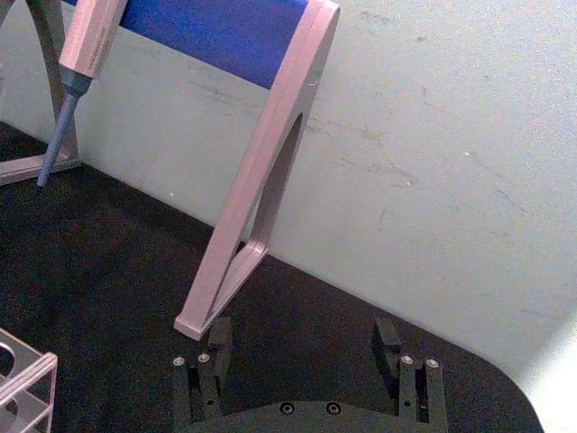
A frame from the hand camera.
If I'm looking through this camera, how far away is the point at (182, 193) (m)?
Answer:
0.465 meters.
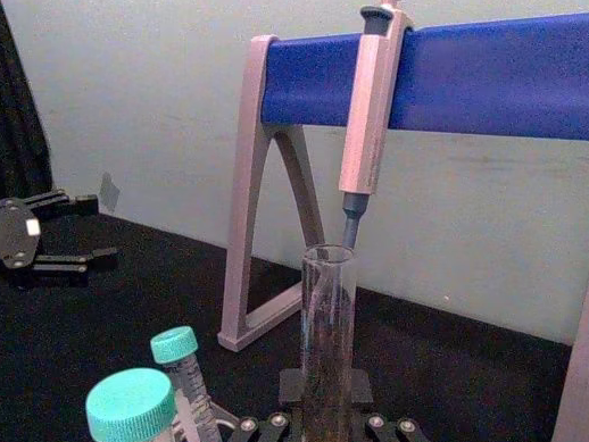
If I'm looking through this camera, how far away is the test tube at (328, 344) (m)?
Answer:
0.130 meters.
